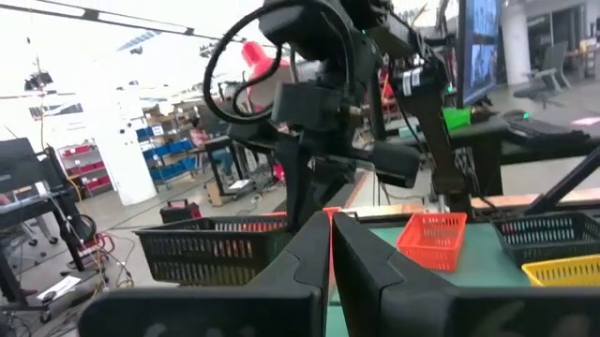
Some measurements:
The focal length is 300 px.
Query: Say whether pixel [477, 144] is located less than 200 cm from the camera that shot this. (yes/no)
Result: yes
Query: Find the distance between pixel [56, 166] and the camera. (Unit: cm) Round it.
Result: 284 cm, roughly.
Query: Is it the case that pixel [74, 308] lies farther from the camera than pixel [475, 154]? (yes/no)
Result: yes
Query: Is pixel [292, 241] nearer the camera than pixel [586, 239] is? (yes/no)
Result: yes
